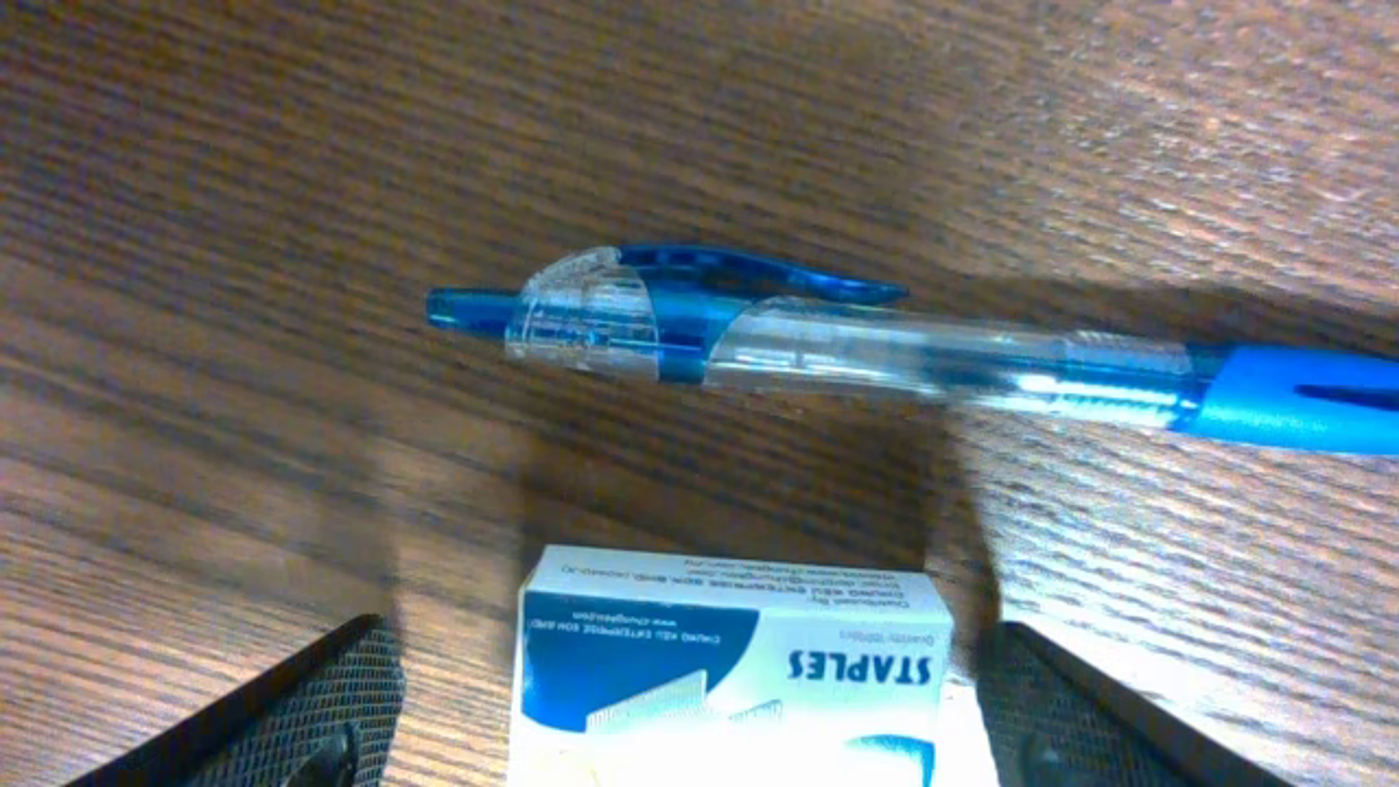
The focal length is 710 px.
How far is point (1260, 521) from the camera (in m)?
0.094
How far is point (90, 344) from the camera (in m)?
0.094
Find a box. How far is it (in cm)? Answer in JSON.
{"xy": [726, 674], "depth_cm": 8.4}
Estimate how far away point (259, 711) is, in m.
0.066
